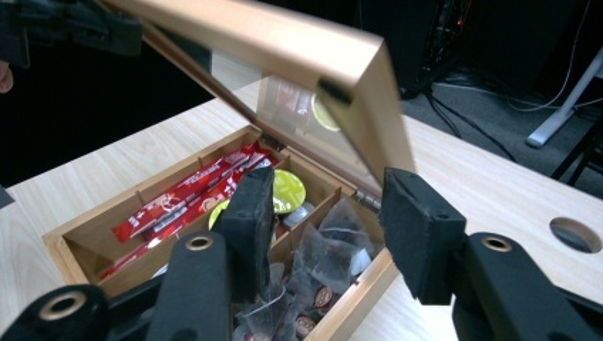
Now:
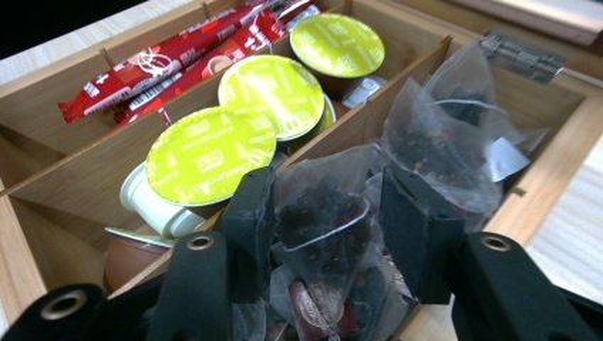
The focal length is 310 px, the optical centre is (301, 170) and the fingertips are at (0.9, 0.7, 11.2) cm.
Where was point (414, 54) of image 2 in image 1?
[325, 193]
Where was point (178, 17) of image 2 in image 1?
[183, 168]
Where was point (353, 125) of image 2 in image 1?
[284, 243]
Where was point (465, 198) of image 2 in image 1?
[336, 285]
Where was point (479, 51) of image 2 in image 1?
[351, 201]
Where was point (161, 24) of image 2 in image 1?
[172, 173]
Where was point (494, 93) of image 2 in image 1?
[361, 223]
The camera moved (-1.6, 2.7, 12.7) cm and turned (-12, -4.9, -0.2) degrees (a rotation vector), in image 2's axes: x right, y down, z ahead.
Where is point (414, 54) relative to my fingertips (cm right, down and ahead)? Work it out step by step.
Match in image 1: (325, 193)
Lens distortion: small
With the camera's turn undone = (325, 193) rotated by (12, 4.9, 0.2) degrees = (352, 128)
Parallax in y = 128 - 54 = 74 px
Pixels from centre = 128 - 170 = -42 px
Depth = (focal length × move down - pixels from centre × move ahead) / parallax = (310 × 2.7 - (-42) × 12.7) / 74 = (837 - (-533.4)) / 74 = 1370.4 / 74 = 18.5 cm
Right of the camera = (x - centre x) × depth / focal length = (414 - 301) × 18.5 / 310 = 6.7 cm
Down from the camera = (y - centre y) × depth / focal length = (54 - 170) × 18.5 / 310 = -6.9 cm
Offset = (right, down, depth) - fingertips = (6.7, -6.9, 18.5) - (0.9, 0.7, 11.2) = (5.8, -7.6, 7.3) cm
Between the fingers? no
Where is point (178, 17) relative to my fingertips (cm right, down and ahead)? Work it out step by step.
Match in image 1: (183, 168)
Lens distortion: small
With the camera's turn undone = (183, 168) rotated by (12, 4.9, 0.2) degrees = (210, 103)
Parallax in y = 103 - 17 = 86 px
Pixels from centre = 103 - 170 = -67 px
Depth = (focal length × move down - pixels from centre × move ahead) / parallax = (310 × 2.7 - (-67) × 12.7) / 86 = (837 - (-850.9)) / 86 = 1687.9 / 86 = 19.6 cm
Right of the camera = (x - centre x) × depth / focal length = (178 - 301) × 19.6 / 310 = -7.8 cm
Down from the camera = (y - centre y) × depth / focal length = (17 - 170) × 19.6 / 310 = -9.7 cm
Offset = (right, down, depth) - fingertips = (-7.8, -9.7, 19.6) - (0.9, 0.7, 11.2) = (-8.7, -10.4, 8.4) cm
Between the fingers? no
